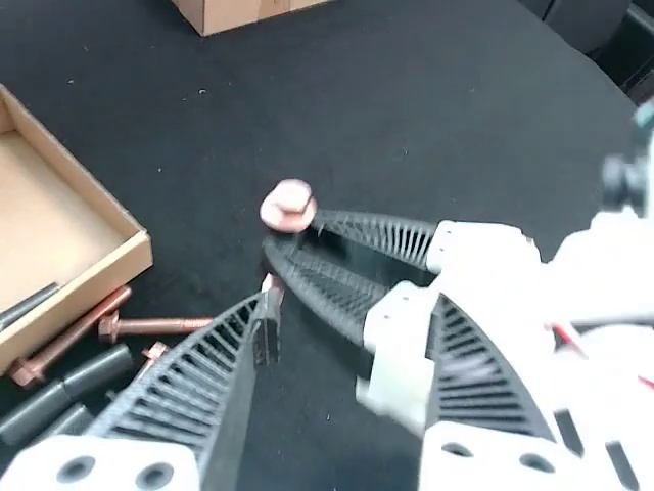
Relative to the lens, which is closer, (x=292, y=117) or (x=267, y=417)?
(x=267, y=417)

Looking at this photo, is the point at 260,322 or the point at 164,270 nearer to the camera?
the point at 260,322

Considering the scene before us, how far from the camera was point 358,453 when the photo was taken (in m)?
0.299

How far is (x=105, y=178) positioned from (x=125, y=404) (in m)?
0.369

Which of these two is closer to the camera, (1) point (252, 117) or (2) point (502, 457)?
(2) point (502, 457)

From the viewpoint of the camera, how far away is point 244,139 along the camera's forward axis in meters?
0.475

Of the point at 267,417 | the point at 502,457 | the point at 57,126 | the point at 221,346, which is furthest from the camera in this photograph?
the point at 57,126

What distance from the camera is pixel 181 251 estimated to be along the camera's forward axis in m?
0.376

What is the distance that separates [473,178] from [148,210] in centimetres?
32.7

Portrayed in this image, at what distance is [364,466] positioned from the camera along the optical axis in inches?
11.59

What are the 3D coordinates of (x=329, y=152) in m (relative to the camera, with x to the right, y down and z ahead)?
(0.001, -0.094, 0.483)

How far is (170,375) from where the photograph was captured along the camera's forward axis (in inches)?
3.82

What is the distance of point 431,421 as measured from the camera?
0.279 ft

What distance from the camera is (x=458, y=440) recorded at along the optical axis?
77 mm

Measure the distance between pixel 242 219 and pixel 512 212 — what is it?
0.884 feet

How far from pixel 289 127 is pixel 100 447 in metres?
0.452

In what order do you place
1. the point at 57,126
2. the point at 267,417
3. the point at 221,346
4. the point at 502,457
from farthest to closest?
the point at 57,126 → the point at 267,417 → the point at 221,346 → the point at 502,457

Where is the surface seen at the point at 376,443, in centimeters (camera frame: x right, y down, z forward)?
(3.1, 13.2, 30.5)

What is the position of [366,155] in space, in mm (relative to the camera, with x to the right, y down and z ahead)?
(40, -92, 490)

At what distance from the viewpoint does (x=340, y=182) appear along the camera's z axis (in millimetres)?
457

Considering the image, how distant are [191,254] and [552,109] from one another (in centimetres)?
50.8

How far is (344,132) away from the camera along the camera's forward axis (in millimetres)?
509
